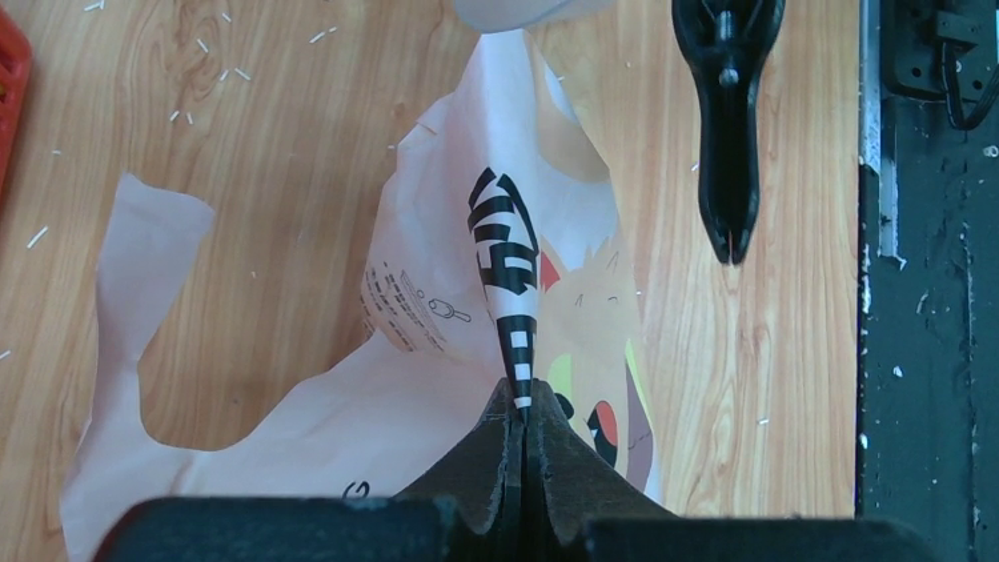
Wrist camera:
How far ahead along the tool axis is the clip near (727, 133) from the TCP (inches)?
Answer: Around 1.2 in forward.
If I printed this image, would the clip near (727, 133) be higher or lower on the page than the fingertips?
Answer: The clip near (727, 133) is higher in the image.
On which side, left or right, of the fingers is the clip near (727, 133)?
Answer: Right, judging by the image.
